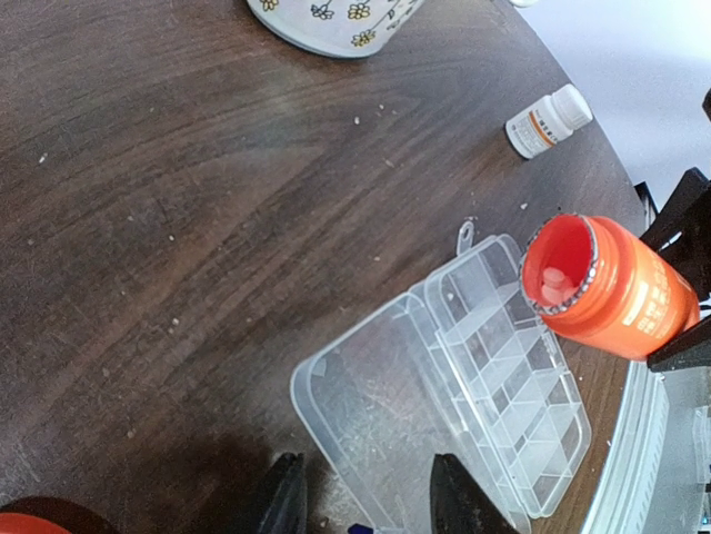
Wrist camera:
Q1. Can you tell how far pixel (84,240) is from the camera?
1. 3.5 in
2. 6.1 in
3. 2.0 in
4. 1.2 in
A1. 1

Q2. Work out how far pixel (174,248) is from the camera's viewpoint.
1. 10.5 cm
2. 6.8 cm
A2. 1

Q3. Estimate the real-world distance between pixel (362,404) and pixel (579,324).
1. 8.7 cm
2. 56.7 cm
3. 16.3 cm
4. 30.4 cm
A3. 1

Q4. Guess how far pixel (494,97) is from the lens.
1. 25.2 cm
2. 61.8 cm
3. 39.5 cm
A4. 1

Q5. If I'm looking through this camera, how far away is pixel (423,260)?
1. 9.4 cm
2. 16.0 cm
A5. 2

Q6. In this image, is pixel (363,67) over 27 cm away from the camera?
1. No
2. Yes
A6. 1

